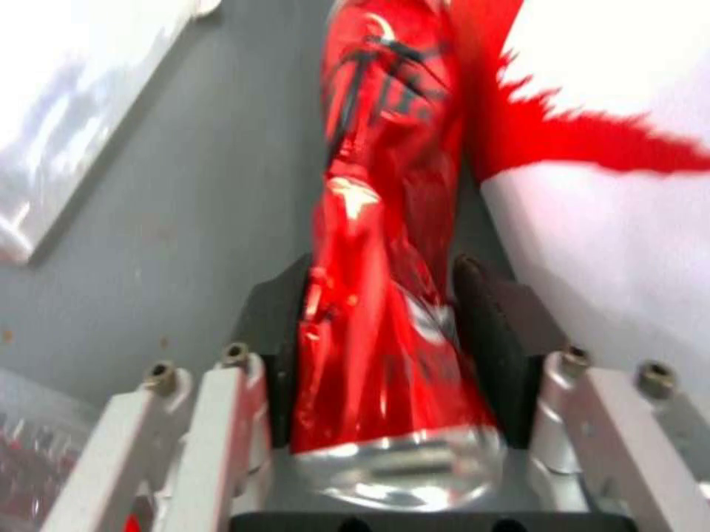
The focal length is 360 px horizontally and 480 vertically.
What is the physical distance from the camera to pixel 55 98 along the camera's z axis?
115 millimetres

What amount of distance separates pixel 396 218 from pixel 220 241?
80 millimetres

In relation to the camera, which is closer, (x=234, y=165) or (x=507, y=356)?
(x=507, y=356)

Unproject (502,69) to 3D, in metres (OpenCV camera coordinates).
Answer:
(0.053, -0.054, 0.130)

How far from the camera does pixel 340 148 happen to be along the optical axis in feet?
0.343

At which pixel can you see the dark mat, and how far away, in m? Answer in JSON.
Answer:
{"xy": [185, 222], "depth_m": 0.145}

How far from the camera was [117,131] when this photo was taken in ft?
0.511

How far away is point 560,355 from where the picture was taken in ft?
0.280

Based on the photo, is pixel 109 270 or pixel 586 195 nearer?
pixel 586 195

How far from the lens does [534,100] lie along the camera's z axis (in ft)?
0.374

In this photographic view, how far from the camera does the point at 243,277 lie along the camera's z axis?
0.140 m

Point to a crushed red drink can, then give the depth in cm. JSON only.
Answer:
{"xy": [384, 244], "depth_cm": 9.4}

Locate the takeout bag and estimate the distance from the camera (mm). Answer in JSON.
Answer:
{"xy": [613, 222], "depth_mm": 90}

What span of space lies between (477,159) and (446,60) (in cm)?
4.8

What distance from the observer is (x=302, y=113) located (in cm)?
17.9

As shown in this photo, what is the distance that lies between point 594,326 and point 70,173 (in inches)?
6.88

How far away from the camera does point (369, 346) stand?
0.288 ft

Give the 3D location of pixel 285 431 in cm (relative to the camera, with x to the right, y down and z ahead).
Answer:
(-1.8, 3.1, 9.0)

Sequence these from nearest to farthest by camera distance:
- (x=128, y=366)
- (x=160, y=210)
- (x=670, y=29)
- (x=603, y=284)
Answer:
(x=670, y=29) < (x=603, y=284) < (x=128, y=366) < (x=160, y=210)

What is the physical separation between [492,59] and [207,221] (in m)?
0.123
